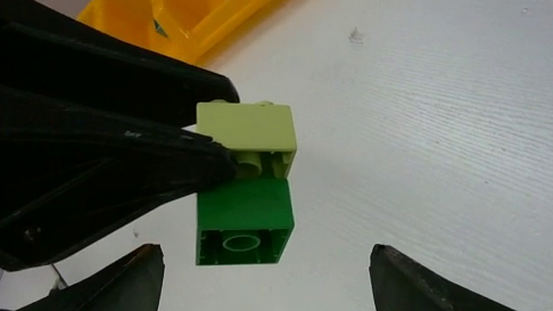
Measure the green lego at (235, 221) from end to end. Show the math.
Physical size ≈ 3.0 cm
Opposite edges: (198, 222), (292, 220)
Apparent size = √((292 − 198)² + (222 − 220)²) = 94 px
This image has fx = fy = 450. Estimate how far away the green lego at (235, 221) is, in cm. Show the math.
Depth = focal length × physical size / apparent size = 450 × 3.0 / 94 = 14.4 cm
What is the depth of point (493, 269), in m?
0.298
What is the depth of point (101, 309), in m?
0.098
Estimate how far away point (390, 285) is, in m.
0.123
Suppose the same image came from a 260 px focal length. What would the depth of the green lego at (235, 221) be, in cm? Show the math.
Depth = focal length × physical size / apparent size = 260 × 3.0 / 94 = 8.3 cm
